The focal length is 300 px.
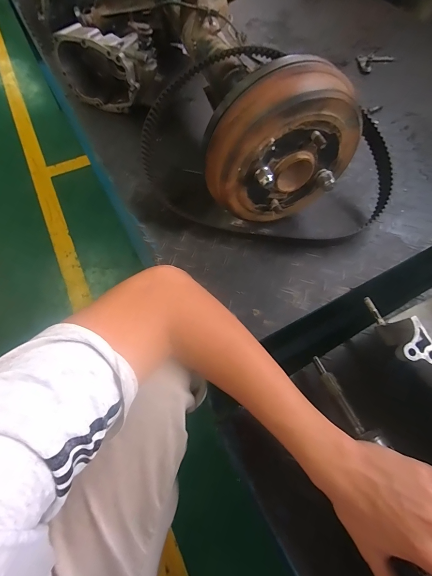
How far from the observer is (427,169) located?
0.606 meters

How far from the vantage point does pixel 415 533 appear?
0.262m

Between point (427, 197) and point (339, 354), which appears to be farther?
point (427, 197)

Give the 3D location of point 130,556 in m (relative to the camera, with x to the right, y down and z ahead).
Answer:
(-0.101, 0.318, 0.352)

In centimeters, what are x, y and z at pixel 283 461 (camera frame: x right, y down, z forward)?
(8.0, 20.5, 35.1)

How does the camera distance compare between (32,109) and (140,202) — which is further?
(32,109)

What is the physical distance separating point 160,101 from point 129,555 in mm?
650

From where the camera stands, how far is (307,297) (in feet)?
1.522

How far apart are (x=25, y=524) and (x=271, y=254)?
43.9cm

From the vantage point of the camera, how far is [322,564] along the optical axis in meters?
0.315

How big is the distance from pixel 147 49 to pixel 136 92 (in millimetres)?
83

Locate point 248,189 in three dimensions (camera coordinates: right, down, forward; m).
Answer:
(0.048, -0.144, 0.434)

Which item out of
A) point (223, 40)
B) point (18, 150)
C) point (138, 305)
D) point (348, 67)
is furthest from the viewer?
point (18, 150)

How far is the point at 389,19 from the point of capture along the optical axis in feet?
2.861

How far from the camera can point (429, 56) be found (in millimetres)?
802

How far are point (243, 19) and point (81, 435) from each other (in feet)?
3.936

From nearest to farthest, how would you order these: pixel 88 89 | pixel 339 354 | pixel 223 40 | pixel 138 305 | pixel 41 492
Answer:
pixel 41 492
pixel 138 305
pixel 339 354
pixel 223 40
pixel 88 89

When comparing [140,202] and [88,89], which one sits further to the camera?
[88,89]

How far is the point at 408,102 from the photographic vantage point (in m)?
0.709

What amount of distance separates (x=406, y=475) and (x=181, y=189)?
0.536 metres

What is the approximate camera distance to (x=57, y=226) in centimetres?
137.7

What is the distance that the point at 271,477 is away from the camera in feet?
1.133

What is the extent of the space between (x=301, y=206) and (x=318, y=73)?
197 mm
